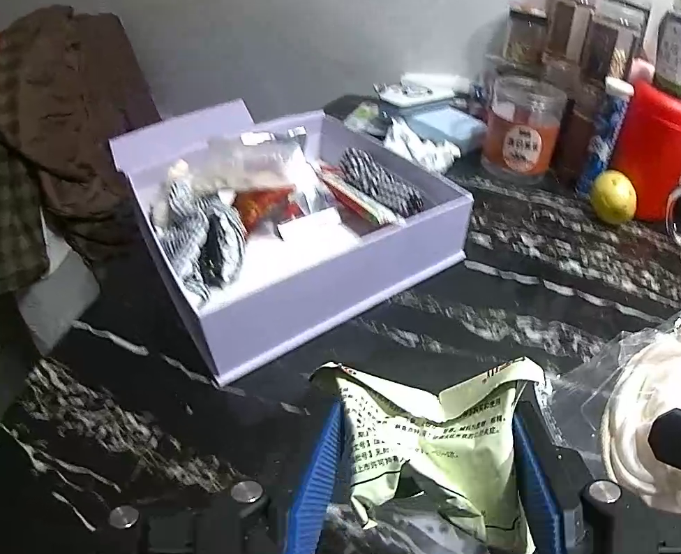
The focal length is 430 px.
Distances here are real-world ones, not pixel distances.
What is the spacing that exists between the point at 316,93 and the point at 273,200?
0.468m

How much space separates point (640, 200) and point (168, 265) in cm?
47.5

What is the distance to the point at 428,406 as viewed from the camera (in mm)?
107

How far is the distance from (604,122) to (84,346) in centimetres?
53.5

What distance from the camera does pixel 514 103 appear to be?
1.329ft

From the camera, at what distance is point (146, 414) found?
9.43 inches

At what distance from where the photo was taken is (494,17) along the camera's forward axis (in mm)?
536

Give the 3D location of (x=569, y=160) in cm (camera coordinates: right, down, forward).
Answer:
(27.3, -14.8, 45.7)

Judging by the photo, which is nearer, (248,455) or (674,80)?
(248,455)

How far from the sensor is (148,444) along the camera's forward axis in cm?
22.4

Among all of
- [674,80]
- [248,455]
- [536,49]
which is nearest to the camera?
[248,455]

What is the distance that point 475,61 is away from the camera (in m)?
0.593

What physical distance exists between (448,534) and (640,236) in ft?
1.258

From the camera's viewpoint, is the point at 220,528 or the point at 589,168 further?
the point at 589,168

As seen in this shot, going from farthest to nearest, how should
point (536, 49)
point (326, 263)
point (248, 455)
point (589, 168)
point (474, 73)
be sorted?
1. point (474, 73)
2. point (536, 49)
3. point (589, 168)
4. point (326, 263)
5. point (248, 455)

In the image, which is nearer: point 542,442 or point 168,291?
point 542,442

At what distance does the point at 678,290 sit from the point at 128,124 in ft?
3.191

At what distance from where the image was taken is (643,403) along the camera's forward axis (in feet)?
0.355

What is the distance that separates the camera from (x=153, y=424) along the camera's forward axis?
0.235 m

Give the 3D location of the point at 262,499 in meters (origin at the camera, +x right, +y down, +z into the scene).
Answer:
(-0.016, 0.041, 0.072)

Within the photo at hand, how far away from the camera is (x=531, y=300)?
0.310 metres

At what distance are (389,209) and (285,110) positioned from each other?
51.9 cm

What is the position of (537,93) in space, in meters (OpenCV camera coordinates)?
(0.204, -0.202, 0.398)
